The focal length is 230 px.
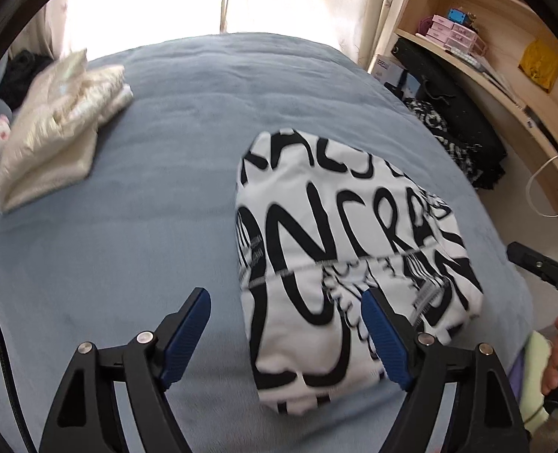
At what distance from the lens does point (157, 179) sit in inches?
12.98

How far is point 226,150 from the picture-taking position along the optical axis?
0.380 metres

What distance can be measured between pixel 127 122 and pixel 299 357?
53.6cm

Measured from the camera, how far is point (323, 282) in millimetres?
192

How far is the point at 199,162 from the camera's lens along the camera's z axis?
1.176 ft

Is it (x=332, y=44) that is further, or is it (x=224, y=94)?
(x=332, y=44)

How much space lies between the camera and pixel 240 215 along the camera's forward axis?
24.8 cm

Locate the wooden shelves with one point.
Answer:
(501, 63)

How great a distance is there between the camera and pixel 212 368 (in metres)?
0.213

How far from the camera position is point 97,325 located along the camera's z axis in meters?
0.204

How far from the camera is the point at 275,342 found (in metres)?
0.170

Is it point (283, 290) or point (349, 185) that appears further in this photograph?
point (349, 185)

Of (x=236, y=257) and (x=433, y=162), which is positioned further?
(x=433, y=162)

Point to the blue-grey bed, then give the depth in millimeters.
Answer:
(142, 239), 276 millimeters

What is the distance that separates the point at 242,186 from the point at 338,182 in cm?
11.2

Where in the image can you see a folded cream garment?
[55,126]

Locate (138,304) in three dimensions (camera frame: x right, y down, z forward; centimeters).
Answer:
(-17.0, 9.3, 23.2)

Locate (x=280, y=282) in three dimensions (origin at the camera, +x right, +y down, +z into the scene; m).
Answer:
(0.001, 0.047, 0.191)

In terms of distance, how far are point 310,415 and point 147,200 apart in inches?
14.21

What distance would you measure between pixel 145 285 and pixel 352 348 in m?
0.241
